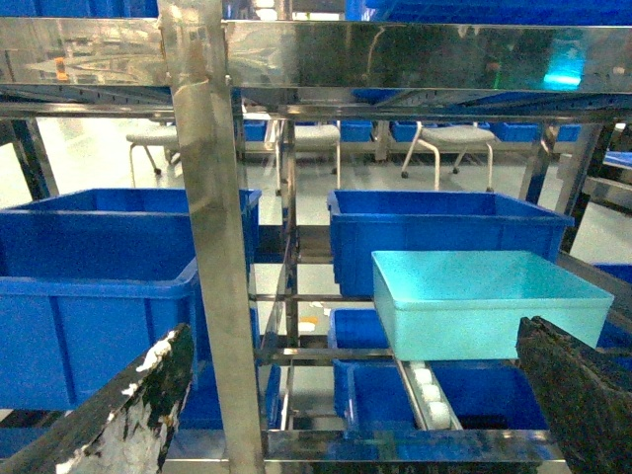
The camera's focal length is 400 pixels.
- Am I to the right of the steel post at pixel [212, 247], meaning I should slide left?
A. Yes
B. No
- A.
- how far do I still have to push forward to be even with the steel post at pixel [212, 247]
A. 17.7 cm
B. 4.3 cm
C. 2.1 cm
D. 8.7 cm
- A.
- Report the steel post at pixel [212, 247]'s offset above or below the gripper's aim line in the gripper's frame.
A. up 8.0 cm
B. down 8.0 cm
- B.
